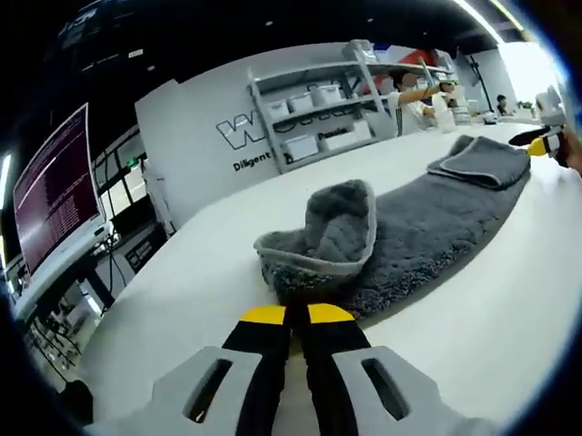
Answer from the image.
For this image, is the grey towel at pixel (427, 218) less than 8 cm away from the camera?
No
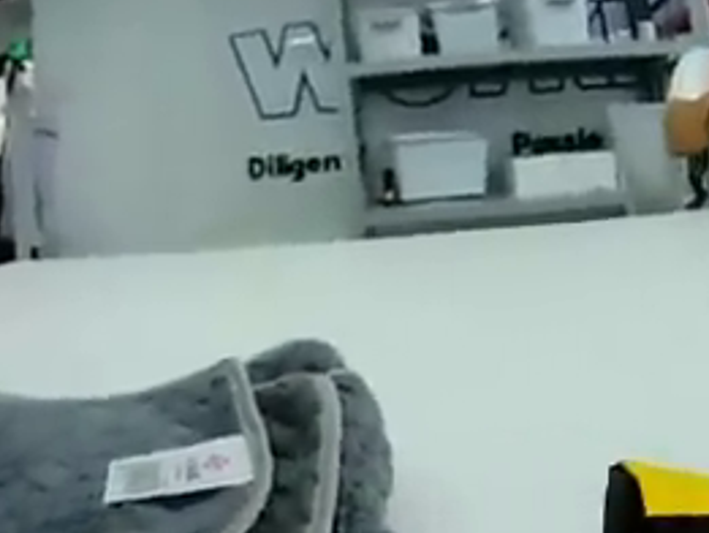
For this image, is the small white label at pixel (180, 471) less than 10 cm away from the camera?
No
